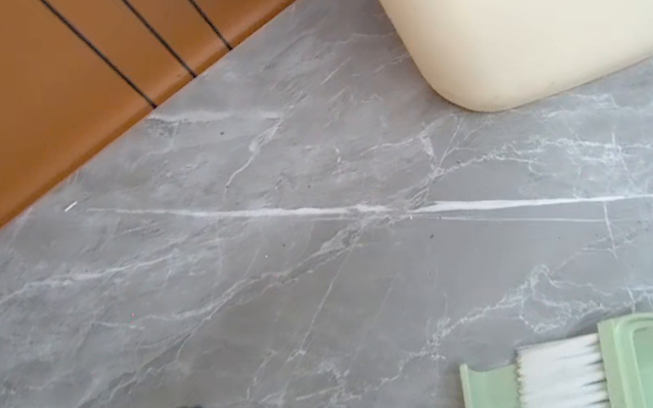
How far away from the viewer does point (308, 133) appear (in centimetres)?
38.0

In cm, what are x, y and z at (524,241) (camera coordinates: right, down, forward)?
(9.6, 1.8, 26.8)

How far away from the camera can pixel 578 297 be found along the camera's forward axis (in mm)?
242

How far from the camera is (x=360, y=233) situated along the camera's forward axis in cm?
32.1

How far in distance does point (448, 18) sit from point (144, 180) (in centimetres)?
25.9

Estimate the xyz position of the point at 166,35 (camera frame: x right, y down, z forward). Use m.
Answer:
(-0.118, -0.127, 0.483)

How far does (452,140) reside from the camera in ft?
1.047

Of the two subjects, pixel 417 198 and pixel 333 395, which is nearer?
pixel 333 395

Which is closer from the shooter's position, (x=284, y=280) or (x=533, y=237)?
(x=533, y=237)

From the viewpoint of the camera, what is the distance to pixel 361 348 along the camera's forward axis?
28.8 centimetres

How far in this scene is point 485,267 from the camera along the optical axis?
27.3 centimetres

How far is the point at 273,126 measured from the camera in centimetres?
40.1

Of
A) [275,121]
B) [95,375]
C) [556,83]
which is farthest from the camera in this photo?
[275,121]

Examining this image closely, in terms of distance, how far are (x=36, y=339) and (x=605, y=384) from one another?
328mm

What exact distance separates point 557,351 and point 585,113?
0.401 feet

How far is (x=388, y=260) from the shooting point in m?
0.304

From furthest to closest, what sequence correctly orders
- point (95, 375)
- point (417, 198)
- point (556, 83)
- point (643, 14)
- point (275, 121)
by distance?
1. point (275, 121)
2. point (95, 375)
3. point (417, 198)
4. point (556, 83)
5. point (643, 14)

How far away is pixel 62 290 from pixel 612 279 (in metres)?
0.331

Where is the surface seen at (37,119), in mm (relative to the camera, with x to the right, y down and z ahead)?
(-200, -63, 484)

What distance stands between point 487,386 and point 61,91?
377 millimetres

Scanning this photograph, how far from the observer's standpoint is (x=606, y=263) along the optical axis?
0.242m

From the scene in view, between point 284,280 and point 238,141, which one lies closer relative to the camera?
point 284,280

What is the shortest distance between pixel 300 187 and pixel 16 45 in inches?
9.06
